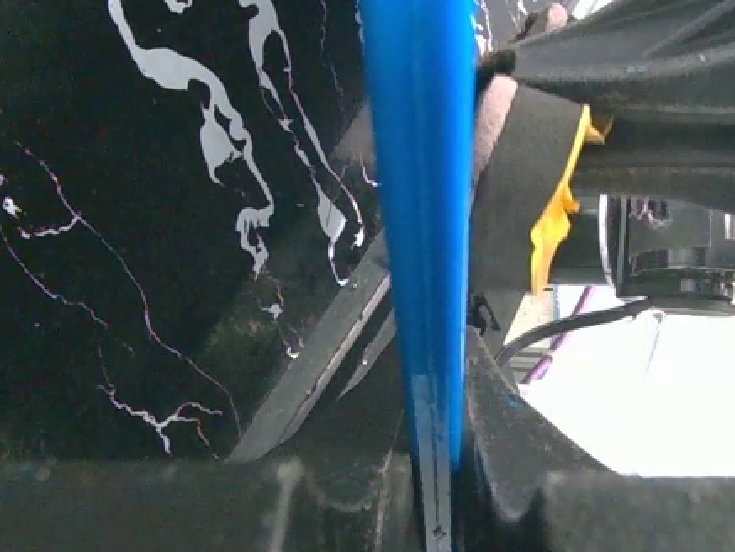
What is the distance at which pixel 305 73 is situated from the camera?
270 millimetres

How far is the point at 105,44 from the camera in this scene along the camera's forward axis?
0.661ft

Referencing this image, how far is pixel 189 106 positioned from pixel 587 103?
0.459 feet

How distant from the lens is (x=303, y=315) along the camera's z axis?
270 mm

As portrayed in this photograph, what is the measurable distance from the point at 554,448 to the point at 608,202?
303 millimetres

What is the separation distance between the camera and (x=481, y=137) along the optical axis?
0.11 metres

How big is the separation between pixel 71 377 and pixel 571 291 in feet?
1.24

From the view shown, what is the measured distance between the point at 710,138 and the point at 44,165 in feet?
0.51

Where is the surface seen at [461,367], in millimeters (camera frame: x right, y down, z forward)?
(9, 9, 70)

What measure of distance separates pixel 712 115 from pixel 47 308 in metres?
0.16

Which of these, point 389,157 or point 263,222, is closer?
point 389,157

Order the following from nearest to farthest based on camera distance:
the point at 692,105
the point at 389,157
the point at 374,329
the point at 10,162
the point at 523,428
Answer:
the point at 389,157, the point at 523,428, the point at 692,105, the point at 10,162, the point at 374,329

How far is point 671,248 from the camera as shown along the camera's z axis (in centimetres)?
32.2

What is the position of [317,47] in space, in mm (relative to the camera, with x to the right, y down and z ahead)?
(-18, -86, 275)

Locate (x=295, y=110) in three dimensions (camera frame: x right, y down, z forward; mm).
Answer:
(-25, -60, 265)

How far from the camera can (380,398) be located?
0.10 metres

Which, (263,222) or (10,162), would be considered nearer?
(10,162)

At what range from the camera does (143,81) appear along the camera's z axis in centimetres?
21.2

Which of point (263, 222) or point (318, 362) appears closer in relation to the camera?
point (263, 222)

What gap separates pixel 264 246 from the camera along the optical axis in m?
0.25

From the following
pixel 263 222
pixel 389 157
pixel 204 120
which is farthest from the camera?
pixel 263 222

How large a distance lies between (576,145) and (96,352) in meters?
0.14

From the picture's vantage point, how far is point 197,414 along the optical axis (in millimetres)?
230
